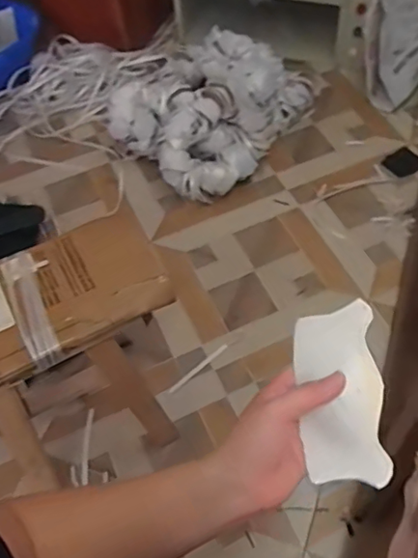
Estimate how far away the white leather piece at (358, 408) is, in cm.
43.0
